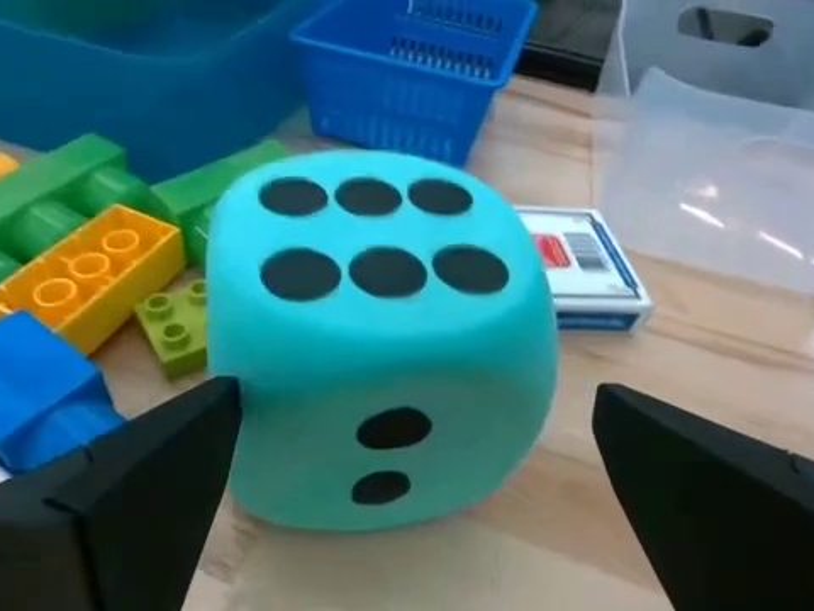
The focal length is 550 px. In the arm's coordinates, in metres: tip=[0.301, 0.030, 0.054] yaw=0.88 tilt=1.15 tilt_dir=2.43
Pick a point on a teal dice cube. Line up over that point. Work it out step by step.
Teal dice cube: at (384, 340)
Where the gripper would land: (419, 406)
Offset right in the image ≈ -0.008 m
Offset up in the image ≈ 0.005 m
Image right, in the arm's axes = (cos(yaw), sin(yaw)) = (cos(0.88), sin(0.88)) = (0.637, 0.771)
Image up, in the arm's axes = (-sin(yaw), cos(yaw)) = (-0.771, 0.637)
Move = offset right × image right + offset up × image up = -0.008 × (0.637, 0.771) + 0.005 × (-0.771, 0.637) = (-0.009, -0.003) m
New position = tip + move = (0.301, 0.030) + (-0.009, -0.003) = (0.292, 0.027) m
Length of the move = √((-0.009)² + (-0.003)²) = 0.009 m
Already lined up (within 0.02 m)? 0.009 < 0.02, so yes
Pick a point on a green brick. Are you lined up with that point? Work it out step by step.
Green brick: at (172, 314)
Where the gripper would land: (419, 406)
Offset right in the image ≈ -0.078 m
Offset up in the image ≈ 0.076 m
Image right, in the arm's axes = (cos(yaw), sin(yaw)) = (cos(0.88), sin(0.88)) = (0.637, 0.771)
Image up, in the arm's axes = (-sin(yaw), cos(yaw)) = (-0.771, 0.637)
Move = offset right × image right + offset up × image up = -0.078 × (0.637, 0.771) + 0.076 × (-0.771, 0.637) = (-0.108, -0.012) m
New position = tip + move = (0.301, 0.030) + (-0.108, -0.012) = (0.193, 0.018) m
Length of the move = √((-0.108)² + (-0.012)²) = 0.109 m
Lined up (within 0.02 m)? 0.109 ≥ 0.02, so no
